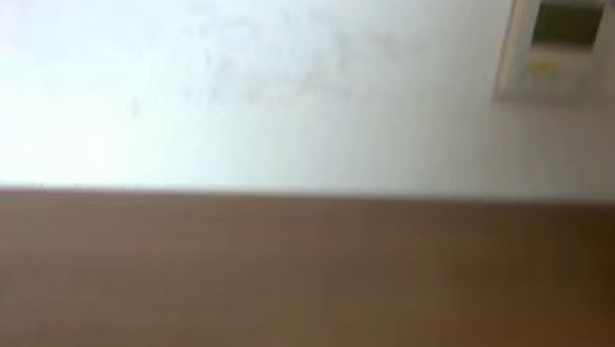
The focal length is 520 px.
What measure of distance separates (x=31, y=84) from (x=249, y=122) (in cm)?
22.9

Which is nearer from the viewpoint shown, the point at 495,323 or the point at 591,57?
the point at 495,323

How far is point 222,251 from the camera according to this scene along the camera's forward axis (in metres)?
0.501

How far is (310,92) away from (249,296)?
0.846 feet

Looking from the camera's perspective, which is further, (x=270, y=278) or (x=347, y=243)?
(x=347, y=243)

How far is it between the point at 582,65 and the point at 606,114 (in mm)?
82

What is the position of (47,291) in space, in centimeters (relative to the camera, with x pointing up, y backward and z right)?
(-9.6, -42.2, -21.0)

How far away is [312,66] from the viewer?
0.587 metres

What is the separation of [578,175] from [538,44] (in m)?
0.196

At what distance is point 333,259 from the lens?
1.640ft

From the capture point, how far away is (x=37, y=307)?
0.401 metres

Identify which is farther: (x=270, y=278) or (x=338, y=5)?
(x=338, y=5)

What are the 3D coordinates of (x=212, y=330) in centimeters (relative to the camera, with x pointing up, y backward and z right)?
(-11.9, -39.0, -7.2)

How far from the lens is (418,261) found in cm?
50.8

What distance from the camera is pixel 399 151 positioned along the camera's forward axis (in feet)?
2.089

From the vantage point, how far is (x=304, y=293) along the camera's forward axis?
444mm

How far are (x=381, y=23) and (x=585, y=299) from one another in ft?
1.146

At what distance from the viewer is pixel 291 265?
485 mm

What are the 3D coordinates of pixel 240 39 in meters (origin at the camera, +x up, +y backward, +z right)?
(0.141, -0.568, -0.071)

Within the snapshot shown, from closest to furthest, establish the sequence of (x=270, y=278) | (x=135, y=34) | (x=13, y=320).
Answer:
(x=13, y=320) < (x=270, y=278) < (x=135, y=34)

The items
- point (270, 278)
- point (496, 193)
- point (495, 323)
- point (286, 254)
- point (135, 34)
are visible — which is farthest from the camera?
point (496, 193)

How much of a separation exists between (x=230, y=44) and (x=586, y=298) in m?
0.436

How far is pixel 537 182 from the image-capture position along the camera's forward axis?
675 millimetres
